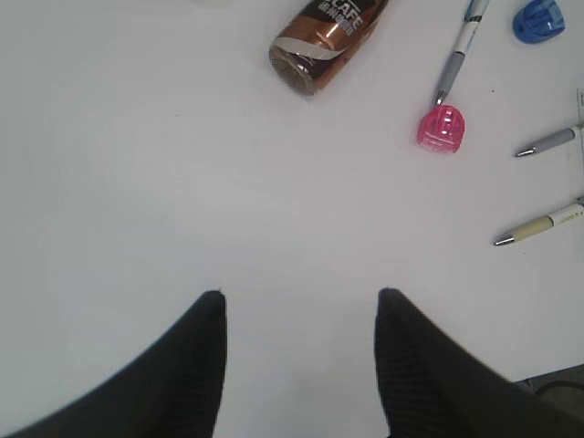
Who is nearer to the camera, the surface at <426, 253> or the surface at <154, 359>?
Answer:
Looking at the surface at <426, 253> and the surface at <154, 359>, what sits nearer the lens is the surface at <154, 359>.
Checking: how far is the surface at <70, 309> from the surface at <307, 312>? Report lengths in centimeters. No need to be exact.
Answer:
A straight line from the surface at <70, 309> to the surface at <307, 312> would be 21 centimeters long.
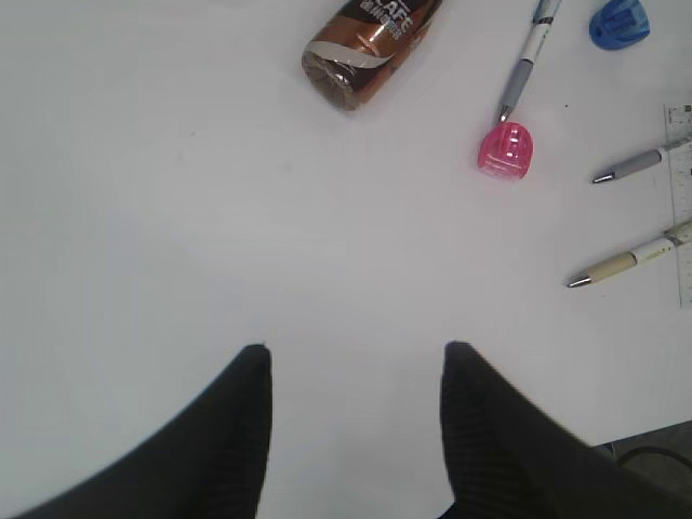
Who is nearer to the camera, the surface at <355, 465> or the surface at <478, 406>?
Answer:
Looking at the surface at <355, 465> and the surface at <478, 406>, what sits nearer the lens is the surface at <478, 406>.
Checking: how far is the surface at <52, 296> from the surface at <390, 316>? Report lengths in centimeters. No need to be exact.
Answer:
A straight line from the surface at <52, 296> to the surface at <390, 316> would be 25 centimeters long.
